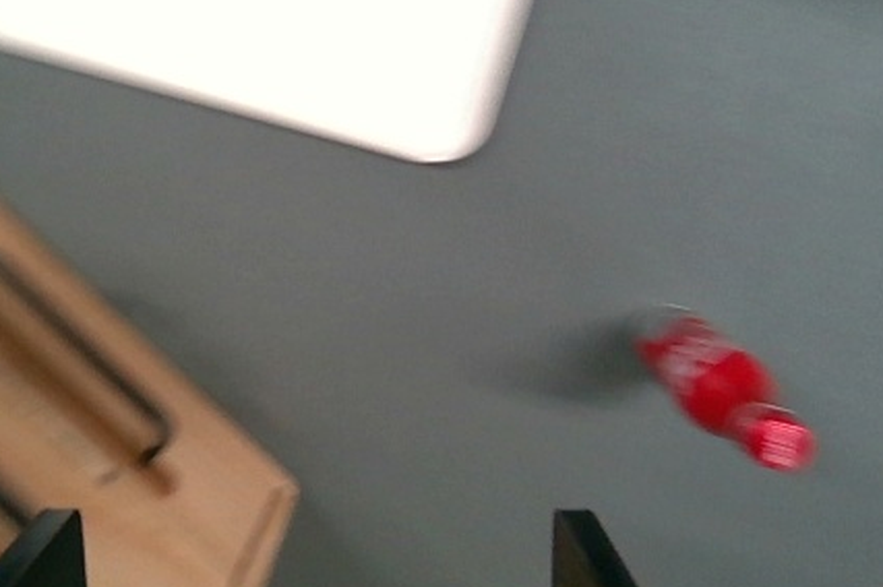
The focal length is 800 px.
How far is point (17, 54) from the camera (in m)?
0.570
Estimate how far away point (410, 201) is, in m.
0.571
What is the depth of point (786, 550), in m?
0.591
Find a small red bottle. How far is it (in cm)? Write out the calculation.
Location: (718, 385)
Endpoints: (699, 425), (749, 357)
Size in the image = sqrt((749 - 699)**2 + (425 - 357)**2) = 84 px
True size ~ 5.1 cm
Depth = focal length * true size / size in the image = 800 * 5.1 / 84 = 48.6 cm
